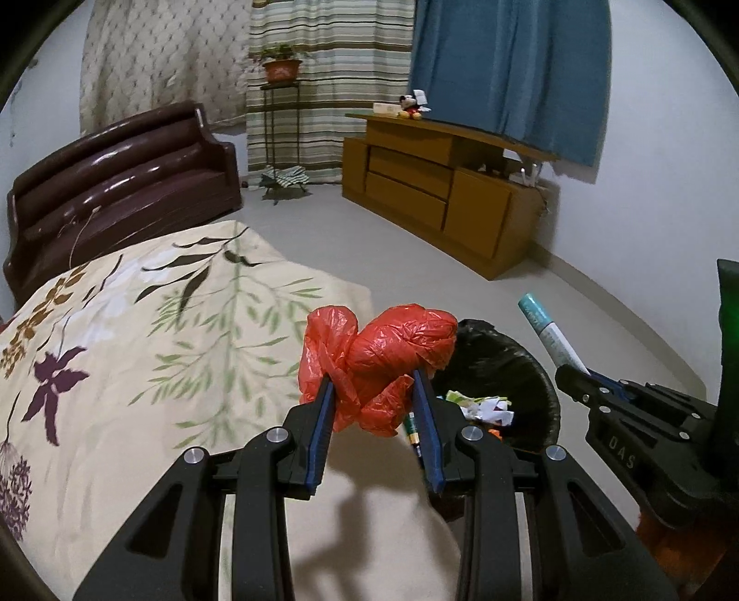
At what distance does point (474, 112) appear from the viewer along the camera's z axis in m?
1.410

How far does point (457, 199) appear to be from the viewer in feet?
4.232

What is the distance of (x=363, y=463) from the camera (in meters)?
0.150

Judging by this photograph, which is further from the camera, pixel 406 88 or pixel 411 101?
pixel 406 88

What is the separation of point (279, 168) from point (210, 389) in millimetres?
2313

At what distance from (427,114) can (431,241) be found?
87.8 centimetres

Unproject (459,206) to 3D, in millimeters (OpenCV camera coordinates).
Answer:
(426, -517, 1302)

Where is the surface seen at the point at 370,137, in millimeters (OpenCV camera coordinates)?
(-19, -1072, 1519)

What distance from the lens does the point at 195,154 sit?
1662mm

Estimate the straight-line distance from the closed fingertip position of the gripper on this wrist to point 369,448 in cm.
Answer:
5.6

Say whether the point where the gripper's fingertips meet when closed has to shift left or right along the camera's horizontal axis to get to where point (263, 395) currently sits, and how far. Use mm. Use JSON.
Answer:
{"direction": "left", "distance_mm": 74}

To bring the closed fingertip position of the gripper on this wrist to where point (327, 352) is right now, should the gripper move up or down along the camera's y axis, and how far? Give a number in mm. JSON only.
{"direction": "up", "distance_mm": 18}

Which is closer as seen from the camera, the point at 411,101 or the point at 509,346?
the point at 509,346

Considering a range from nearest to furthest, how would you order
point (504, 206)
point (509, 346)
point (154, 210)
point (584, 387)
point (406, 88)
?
point (584, 387), point (509, 346), point (504, 206), point (154, 210), point (406, 88)

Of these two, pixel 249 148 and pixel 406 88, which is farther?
pixel 249 148

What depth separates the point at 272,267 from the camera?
29.4 centimetres

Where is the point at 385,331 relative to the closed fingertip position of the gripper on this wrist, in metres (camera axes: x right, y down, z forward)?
(0.005, -0.026, -0.013)

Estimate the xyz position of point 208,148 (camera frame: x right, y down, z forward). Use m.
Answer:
(-1.251, -1.231, 1.627)

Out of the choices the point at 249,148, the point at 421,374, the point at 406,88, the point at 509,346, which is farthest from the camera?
the point at 249,148

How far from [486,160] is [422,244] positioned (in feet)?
1.988

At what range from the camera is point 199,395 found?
0.171m

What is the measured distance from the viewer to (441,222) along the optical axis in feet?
4.713

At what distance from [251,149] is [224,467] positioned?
2665 mm

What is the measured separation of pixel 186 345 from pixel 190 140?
2440 millimetres

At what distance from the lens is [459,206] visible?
1.297 meters

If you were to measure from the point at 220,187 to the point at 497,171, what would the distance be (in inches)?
69.14

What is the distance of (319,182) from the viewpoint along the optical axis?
2.272 m
